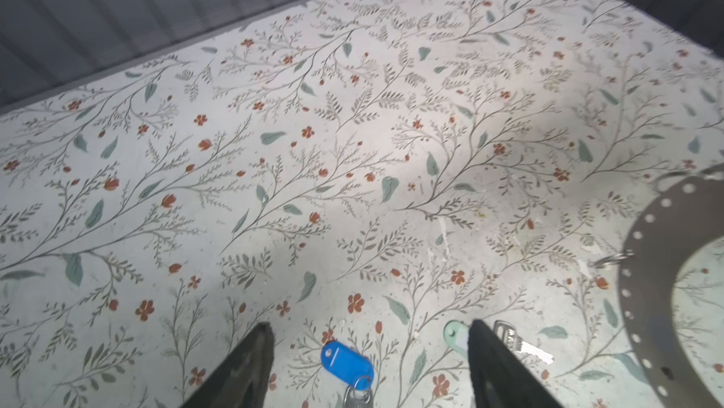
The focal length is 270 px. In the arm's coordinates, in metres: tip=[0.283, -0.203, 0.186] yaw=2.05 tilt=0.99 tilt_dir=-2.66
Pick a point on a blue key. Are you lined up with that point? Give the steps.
Blue key: pixel (345, 363)
Going straight down, the gripper lands at: (367, 345)
Gap right in the image ≈ -0.019 m
Gap up in the image ≈ -0.013 m
Image right, in the arm's axes = (cos(yaw), sin(yaw)) = (cos(2.05), sin(2.05)) = (-0.461, 0.887)
Image up, in the arm's axes = (-sin(yaw), cos(yaw)) = (-0.887, -0.461)
Move = gap right × image right + gap up × image up = -0.019 × (-0.461, 0.887) + (-0.013) × (-0.887, -0.461) = (0.020, -0.011) m
Target = tip + move = (0.283, -0.203) + (0.020, -0.011) = (0.303, -0.214) m
Length of the move = √(0.020² + (-0.011)²) = 0.023 m
Lined up (within 0.02 m)? 0.023 ≥ 0.02, so no
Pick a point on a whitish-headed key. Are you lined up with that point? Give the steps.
Whitish-headed key: pixel (525, 346)
Going straight down, the gripper lands at: (367, 345)
Gap right in the image ≈ 0.143 m
Gap up in the image ≈ -0.002 m
Image right, in the arm's axes = (cos(yaw), sin(yaw)) = (cos(2.05), sin(2.05)) = (-0.461, 0.887)
Image up, in the arm's axes = (-sin(yaw), cos(yaw)) = (-0.887, -0.461)
Move = gap right × image right + gap up × image up = 0.143 × (-0.461, 0.887) + (-0.002) × (-0.887, -0.461) = (-0.064, 0.128) m
Target = tip + move = (0.283, -0.203) + (-0.064, 0.128) = (0.219, -0.075) m
Length of the move = √((-0.064)² + 0.128²) = 0.143 m
Lined up (within 0.02 m)? 0.143 ≥ 0.02, so no
